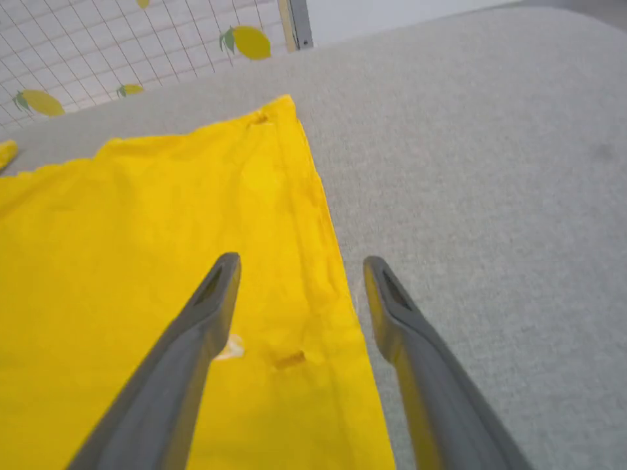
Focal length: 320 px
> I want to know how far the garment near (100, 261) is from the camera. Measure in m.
Looks like 0.192 metres.
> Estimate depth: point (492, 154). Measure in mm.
Roughly 204 millimetres.
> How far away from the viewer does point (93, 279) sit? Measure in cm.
It's roughly 18.5 centimetres from the lens.
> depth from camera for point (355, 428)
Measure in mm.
Roughly 124 millimetres from the viewpoint.
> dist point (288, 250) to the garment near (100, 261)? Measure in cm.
Best guess: 12.0 centimetres.
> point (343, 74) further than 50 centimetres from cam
No.
